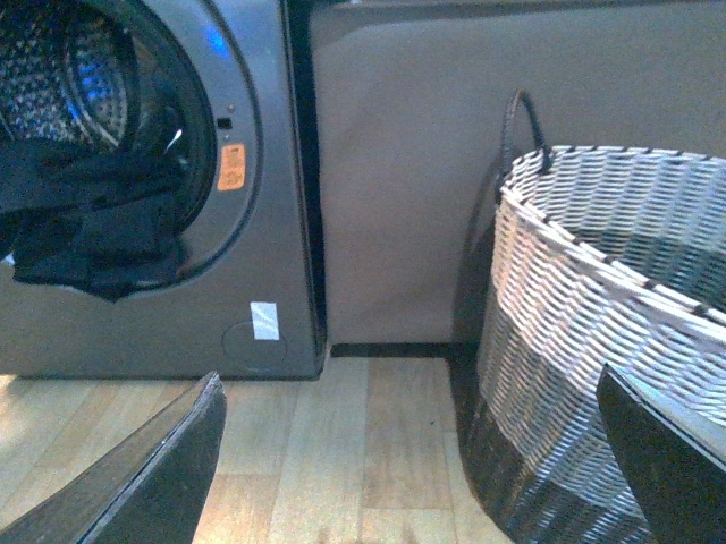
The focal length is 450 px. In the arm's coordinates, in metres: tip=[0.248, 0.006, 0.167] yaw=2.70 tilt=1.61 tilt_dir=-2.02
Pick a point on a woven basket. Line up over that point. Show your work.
Woven basket: at (590, 306)
Where the gripper would land: below the picture
Offset right in the picture ≈ 0.169 m
Offset up in the picture ≈ 0.227 m
Picture right, in the arm's axes = (cos(yaw), sin(yaw)) = (cos(2.70), sin(2.70)) = (-0.904, 0.427)
Picture up, in the arm's axes = (-sin(yaw), cos(yaw)) = (-0.427, -0.904)
Move = offset right × picture right + offset up × picture up = 0.169 × (-0.904, 0.427) + 0.227 × (-0.427, -0.904) = (-0.250, -0.133) m
New position = tip + move = (0.248, 0.006) + (-0.250, -0.133) = (-0.002, -0.127) m
Length of the move = √((-0.250)² + (-0.133)²) = 0.283 m
Lined up before moving (within 0.02 m)? 0.283 ≥ 0.02, so no
